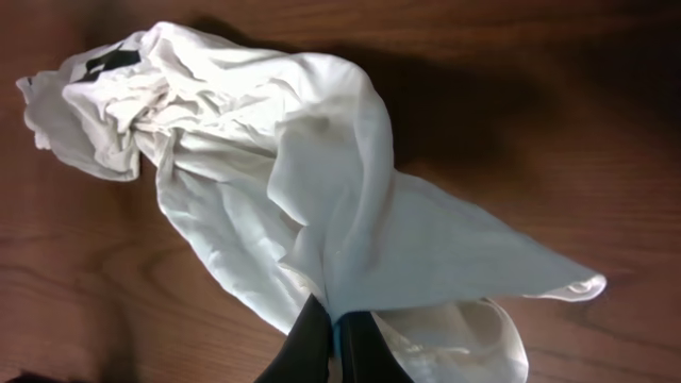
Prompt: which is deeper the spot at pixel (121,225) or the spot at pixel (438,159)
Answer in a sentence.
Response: The spot at pixel (121,225) is the farther one.

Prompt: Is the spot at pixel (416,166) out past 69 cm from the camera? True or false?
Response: false

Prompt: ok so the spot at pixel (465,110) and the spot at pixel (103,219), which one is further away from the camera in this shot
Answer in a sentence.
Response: That would be the spot at pixel (103,219).

